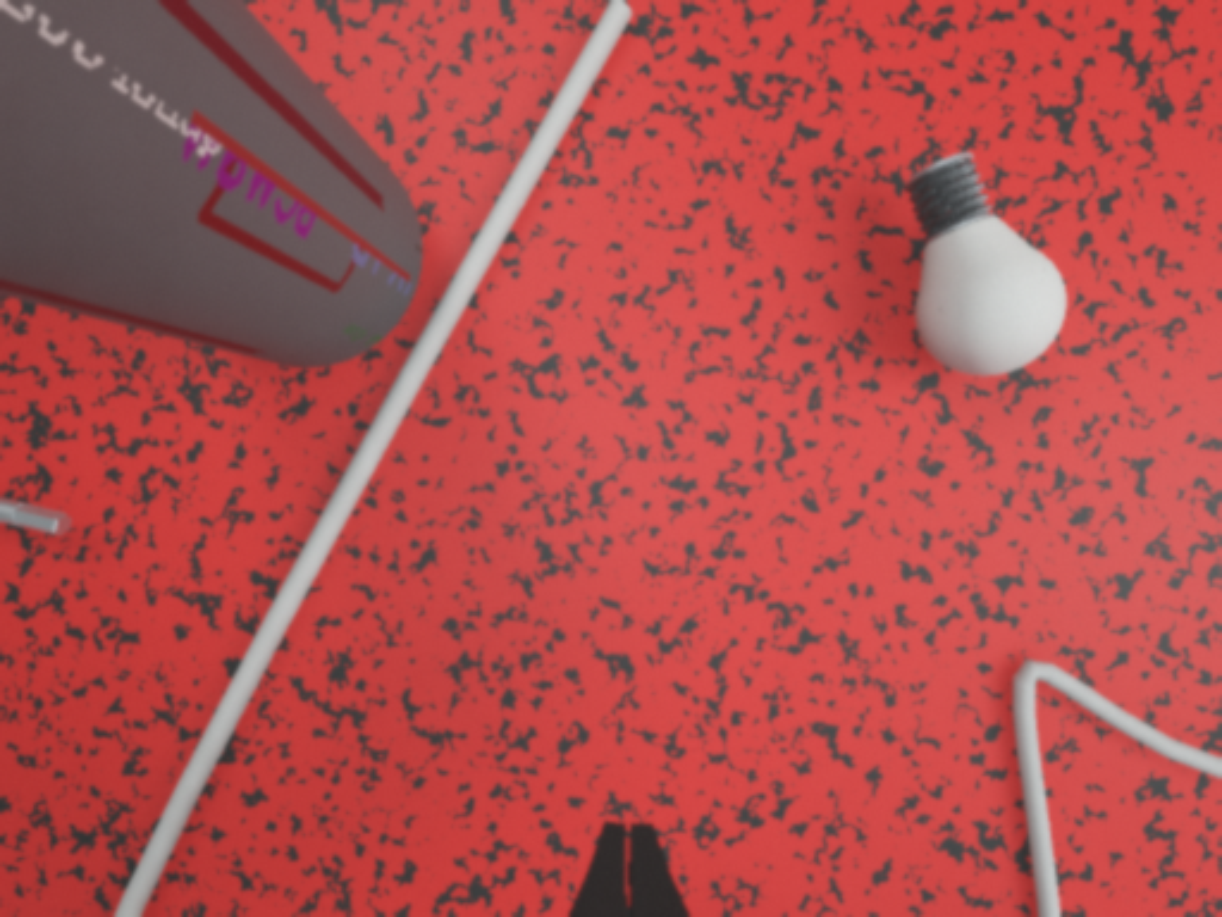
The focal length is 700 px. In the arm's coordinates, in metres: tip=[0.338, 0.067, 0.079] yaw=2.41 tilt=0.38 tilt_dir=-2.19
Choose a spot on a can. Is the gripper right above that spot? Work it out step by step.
Can: at (194, 185)
Where the gripper would land: (632, 721)
Error right in the picture ≈ -0.054 m
Error up in the picture ≈ 0.093 m
Picture right, in the arm's axes = (cos(yaw), sin(yaw)) = (cos(2.41), sin(2.41)) = (-0.744, 0.668)
Picture up, in the arm's axes = (-sin(yaw), cos(yaw)) = (-0.668, -0.744)
Move = error right · picture right + error up · picture up = -0.054 · (-0.744, 0.668) + 0.093 · (-0.668, -0.744) = (-0.022, -0.105) m
Target = tip + move = (0.338, 0.067) + (-0.022, -0.105) = (0.316, -0.038) m
Length of the move = √((-0.022)² + (-0.105)²) = 0.107 m
Lined up (within 0.02 m)? 0.107 ≥ 0.02, so no
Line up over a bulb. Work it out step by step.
Bulb: at (979, 278)
Where the gripper would land: (632, 721)
Error right in the picture ≈ 0.064 m
Error up in the picture ≈ 0.096 m
Picture right, in the arm's axes = (cos(yaw), sin(yaw)) = (cos(2.41), sin(2.41)) = (-0.744, 0.668)
Picture up, in the arm's axes = (-sin(yaw), cos(yaw)) = (-0.668, -0.744)
Move = error right · picture right + error up · picture up = 0.064 · (-0.744, 0.668) + 0.096 · (-0.668, -0.744) = (-0.112, -0.029) m
Target = tip + move = (0.338, 0.067) + (-0.112, -0.029) = (0.226, 0.038) m
Length of the move = √((-0.112)² + (-0.029)²) = 0.116 m
Lined up before moving (within 0.02 m)? 0.116 ≥ 0.02, so no
